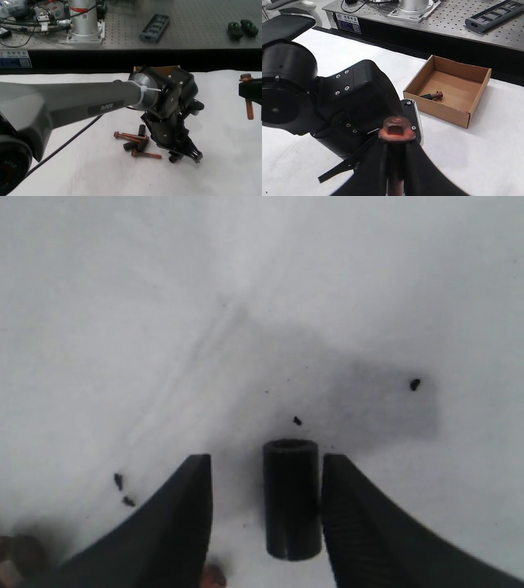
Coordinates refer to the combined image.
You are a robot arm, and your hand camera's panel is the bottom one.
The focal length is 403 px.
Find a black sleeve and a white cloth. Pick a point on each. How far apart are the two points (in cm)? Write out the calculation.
Black sleeve: at (292, 499), depth ~ 12.2 cm
White cloth: at (124, 318), depth ~ 13.0 cm
Difference in the image plane ~ 7.7 cm
Depth difference = 13.0 - 12.2 = 0.8 cm
Total distance = sqrt(difference in the image plane**2 + depth difference**2) = sqrt(7.7**2 + 0.8**2) = 7.7 cm
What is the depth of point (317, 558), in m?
0.138
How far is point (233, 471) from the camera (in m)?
0.135
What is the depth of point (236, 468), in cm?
13.5
